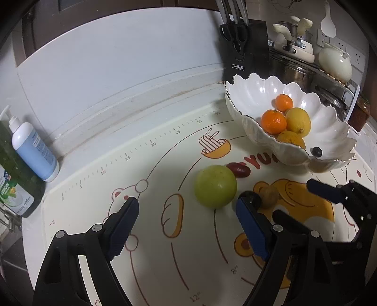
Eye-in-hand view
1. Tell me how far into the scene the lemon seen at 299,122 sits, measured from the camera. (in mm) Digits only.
183
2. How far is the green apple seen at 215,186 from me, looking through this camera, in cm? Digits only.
13.8
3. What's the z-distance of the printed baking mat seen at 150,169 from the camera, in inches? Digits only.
8.2
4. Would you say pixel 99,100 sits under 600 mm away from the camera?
yes
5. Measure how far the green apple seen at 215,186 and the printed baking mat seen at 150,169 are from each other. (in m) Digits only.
0.107
